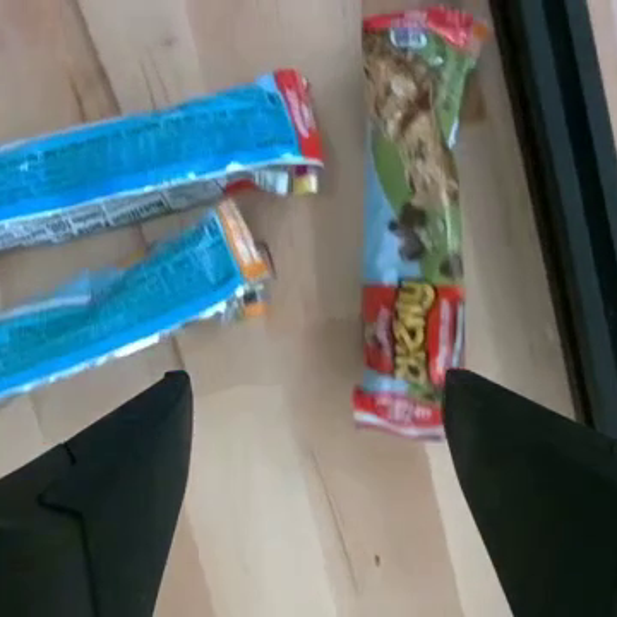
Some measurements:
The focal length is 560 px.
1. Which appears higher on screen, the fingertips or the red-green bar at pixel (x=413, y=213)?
the red-green bar at pixel (x=413, y=213)
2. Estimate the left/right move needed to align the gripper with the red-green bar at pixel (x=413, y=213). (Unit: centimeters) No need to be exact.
right by 3 cm
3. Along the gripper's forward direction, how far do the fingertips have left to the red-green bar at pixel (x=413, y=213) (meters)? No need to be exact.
approximately 0.07 m
